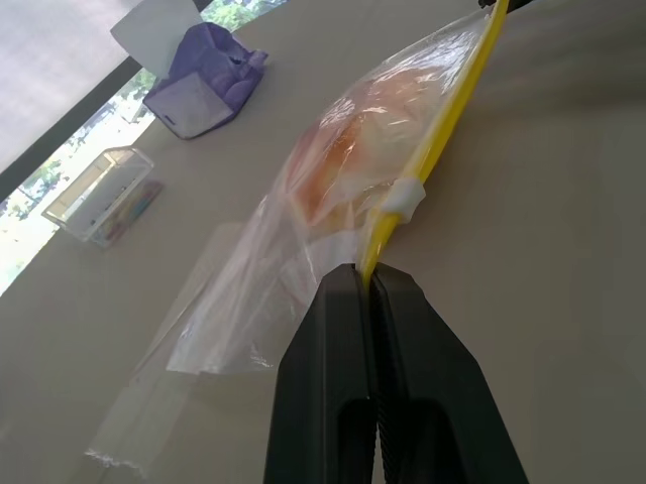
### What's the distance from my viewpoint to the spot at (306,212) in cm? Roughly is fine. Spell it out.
Sixteen centimetres.

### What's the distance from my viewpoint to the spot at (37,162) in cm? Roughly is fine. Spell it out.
Sixty-eight centimetres.

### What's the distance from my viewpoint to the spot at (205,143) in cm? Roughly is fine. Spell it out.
Forty-three centimetres.

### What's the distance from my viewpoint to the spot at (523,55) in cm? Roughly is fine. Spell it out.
Twenty-one centimetres.

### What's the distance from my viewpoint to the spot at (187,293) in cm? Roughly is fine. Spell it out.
Twenty-five centimetres.

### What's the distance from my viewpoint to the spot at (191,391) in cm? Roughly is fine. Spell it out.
Nineteen centimetres.

